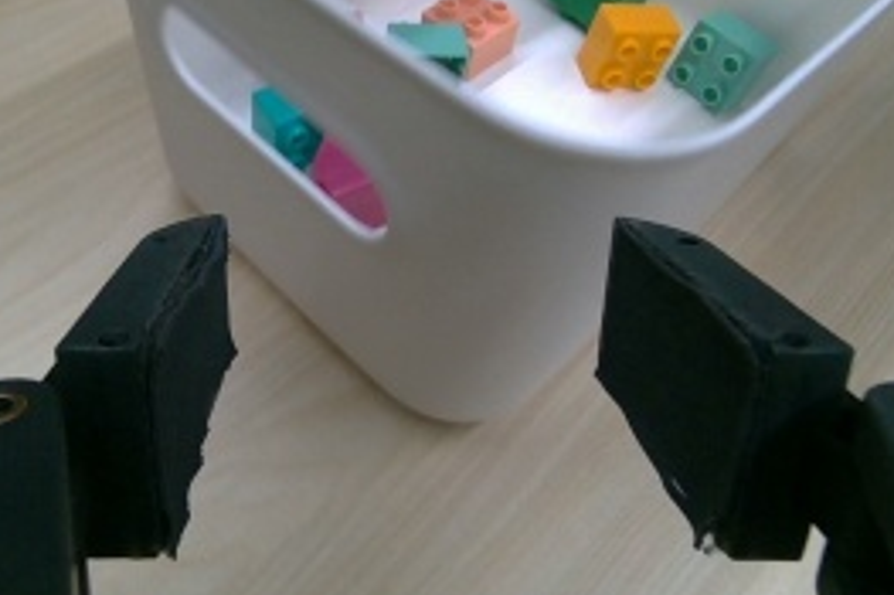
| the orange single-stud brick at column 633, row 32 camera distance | 12 in |
